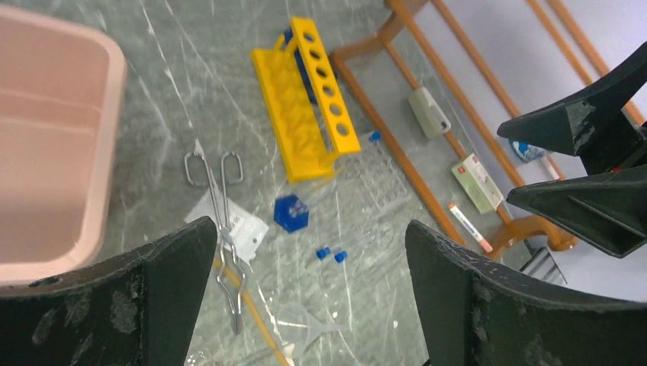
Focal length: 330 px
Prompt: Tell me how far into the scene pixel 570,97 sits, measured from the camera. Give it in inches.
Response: 11.2 inches

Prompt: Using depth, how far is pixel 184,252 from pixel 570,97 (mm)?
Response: 330 millimetres

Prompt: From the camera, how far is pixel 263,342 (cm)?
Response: 40.0 centimetres

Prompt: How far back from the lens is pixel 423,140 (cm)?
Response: 68.5 centimetres

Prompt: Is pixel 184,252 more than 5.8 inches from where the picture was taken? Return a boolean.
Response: False

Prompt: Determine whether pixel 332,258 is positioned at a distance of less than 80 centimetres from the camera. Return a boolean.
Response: True

